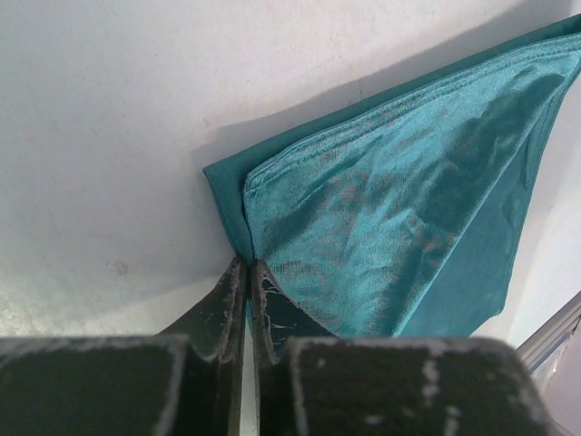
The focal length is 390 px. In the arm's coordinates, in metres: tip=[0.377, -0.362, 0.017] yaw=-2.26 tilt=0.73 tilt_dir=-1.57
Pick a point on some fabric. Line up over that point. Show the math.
Fabric: at (375, 200)
Where the gripper would land: (242, 260)
Offset right in the image ≈ 0.071 m
Offset up in the image ≈ 0.009 m
Image right, in the arm's axes = (cos(yaw), sin(yaw)) = (cos(-2.26), sin(-2.26)) = (-0.636, -0.772)
Image up, in the arm's axes = (-sin(yaw), cos(yaw)) = (0.772, -0.636)
Move = offset right × image right + offset up × image up = 0.071 × (-0.636, -0.772) + 0.009 × (0.772, -0.636) = (-0.038, -0.061) m
New position = tip + move = (0.377, -0.362) + (-0.038, -0.061) = (0.339, -0.423) m
Distance to move = √((-0.038)² + (-0.061)²) = 0.072 m
Lined up already (within 0.02 m)? 0.072 ≥ 0.02, so no
